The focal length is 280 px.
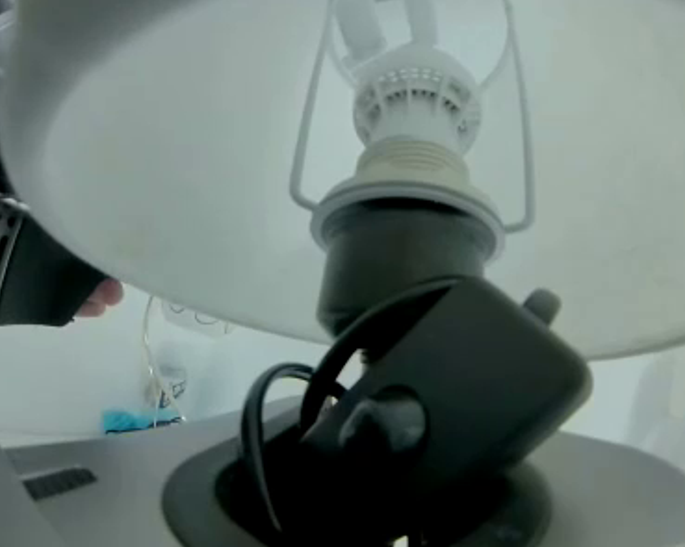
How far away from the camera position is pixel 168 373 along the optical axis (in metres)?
0.559

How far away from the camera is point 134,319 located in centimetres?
49.8

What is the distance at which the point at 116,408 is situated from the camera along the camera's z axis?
1.489 ft

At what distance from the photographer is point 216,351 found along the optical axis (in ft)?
2.215
